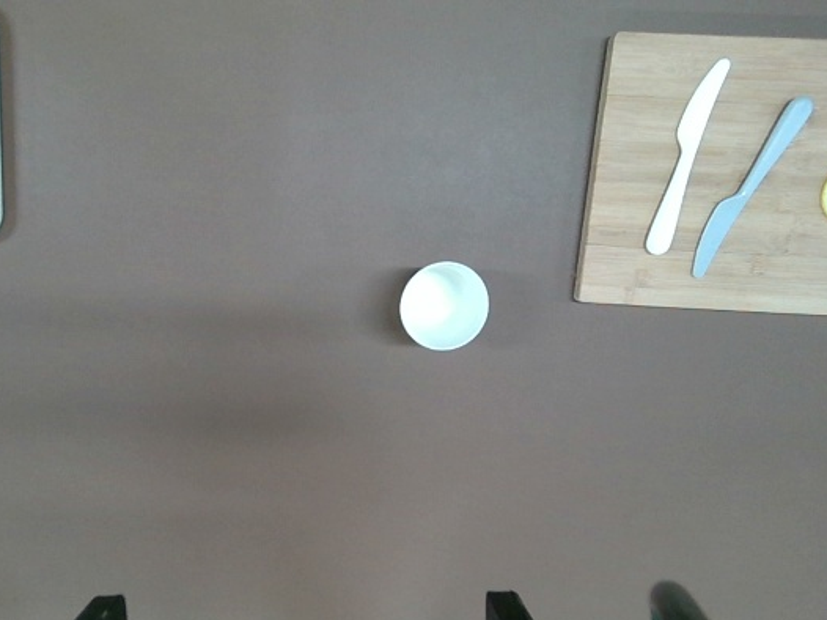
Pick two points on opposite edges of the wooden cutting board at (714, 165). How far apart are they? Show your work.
Real size ≈ 24.2 cm
Edges: (709, 309), (719, 36)
Size in the image = √((719 - 709)² + (309 - 36)²) = 273 px
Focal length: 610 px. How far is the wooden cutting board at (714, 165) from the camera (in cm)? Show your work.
Depth = focal length × real size / size in the image = 610 × 24.2 / 273 = 54.1 cm
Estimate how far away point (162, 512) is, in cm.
66.5
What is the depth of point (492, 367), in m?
0.621
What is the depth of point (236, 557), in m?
0.677
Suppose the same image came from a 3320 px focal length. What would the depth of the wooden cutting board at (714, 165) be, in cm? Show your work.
Depth = focal length × real size / size in the image = 3320 × 24.2 / 273 = 294.3 cm
